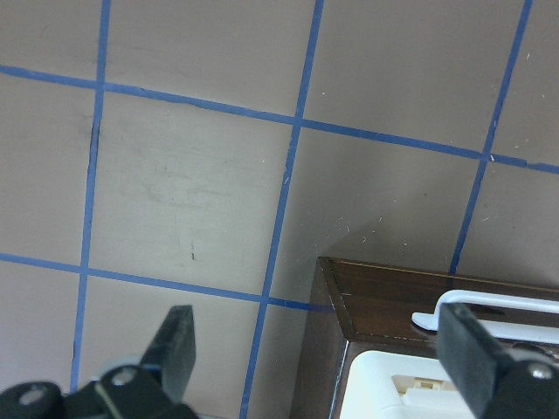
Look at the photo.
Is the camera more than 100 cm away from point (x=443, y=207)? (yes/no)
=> no
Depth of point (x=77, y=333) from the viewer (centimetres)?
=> About 54.9 cm.
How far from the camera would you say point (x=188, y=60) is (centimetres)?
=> I'd say 48.3 cm.
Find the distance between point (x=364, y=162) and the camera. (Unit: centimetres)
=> Approximately 51.1 cm.
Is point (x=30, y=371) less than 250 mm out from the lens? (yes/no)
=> no
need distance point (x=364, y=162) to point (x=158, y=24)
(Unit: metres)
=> Around 0.294 m, point to point.
